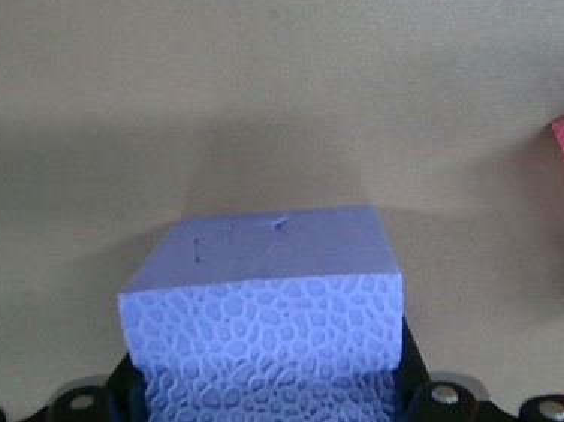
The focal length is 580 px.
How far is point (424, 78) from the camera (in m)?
0.17
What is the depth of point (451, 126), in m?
0.18
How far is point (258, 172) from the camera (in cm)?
17.7
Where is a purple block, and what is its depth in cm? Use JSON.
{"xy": [261, 319], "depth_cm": 11.9}
